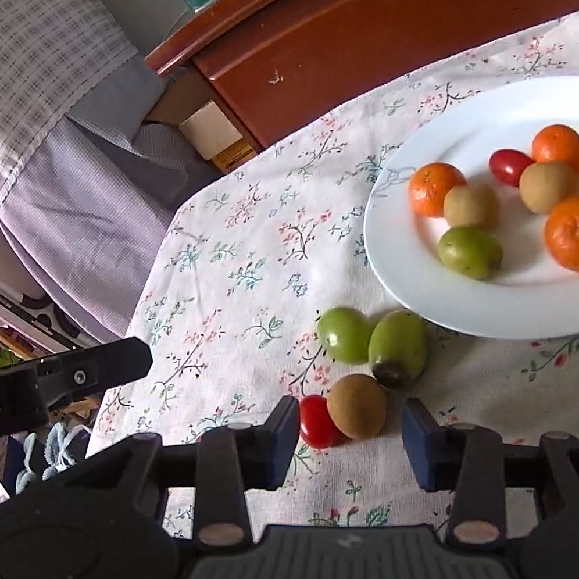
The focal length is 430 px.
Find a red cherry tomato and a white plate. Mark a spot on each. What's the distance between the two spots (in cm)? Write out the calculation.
Red cherry tomato: pixel (316, 424), depth ~ 18.7 cm
White plate: pixel (470, 310), depth ~ 18.6 cm
Gap in the image plane ~ 8.4 cm
Depth gap = 18.7 - 18.6 = 0.1 cm
Distance = sqrt(gap in the image plane**2 + depth gap**2) = sqrt(8.4**2 + 0.1**2) = 8.4 cm
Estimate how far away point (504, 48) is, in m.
0.317
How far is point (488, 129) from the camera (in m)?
0.262
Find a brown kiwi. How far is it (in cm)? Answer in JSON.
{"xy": [357, 406], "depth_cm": 17.3}
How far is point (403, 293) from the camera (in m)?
0.208
